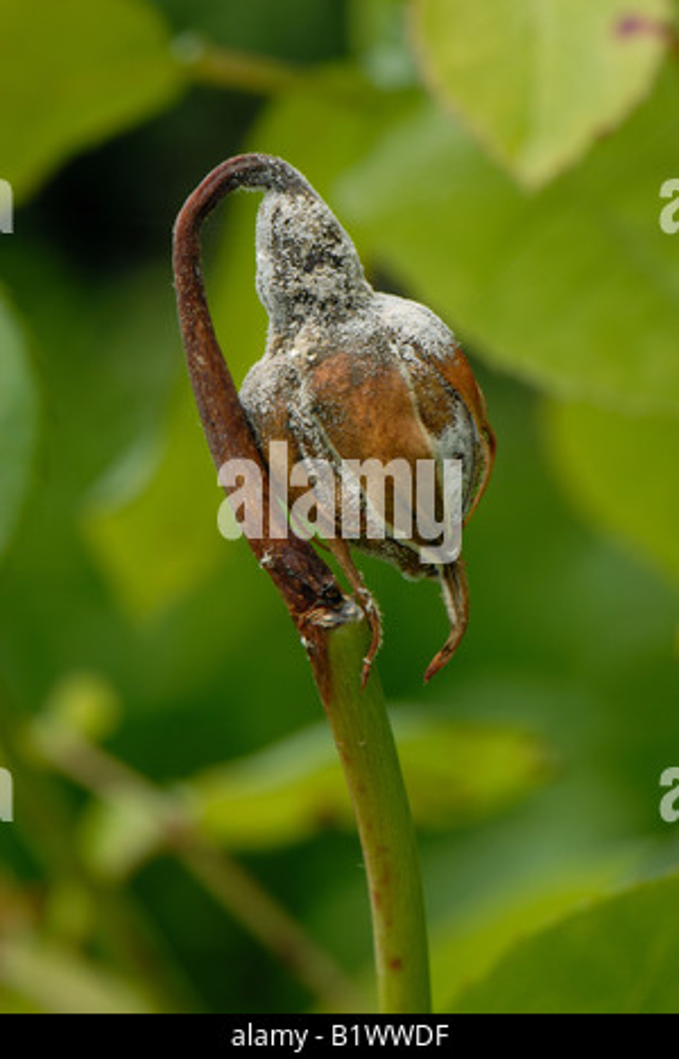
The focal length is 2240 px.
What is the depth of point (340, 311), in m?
0.145
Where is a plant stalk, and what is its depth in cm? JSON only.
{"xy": [311, 616], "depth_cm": 14.6}
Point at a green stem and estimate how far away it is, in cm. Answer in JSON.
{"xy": [381, 822], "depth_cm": 14.8}
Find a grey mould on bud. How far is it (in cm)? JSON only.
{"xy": [356, 381], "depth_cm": 14.4}
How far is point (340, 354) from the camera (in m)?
0.144
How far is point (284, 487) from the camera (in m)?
0.144
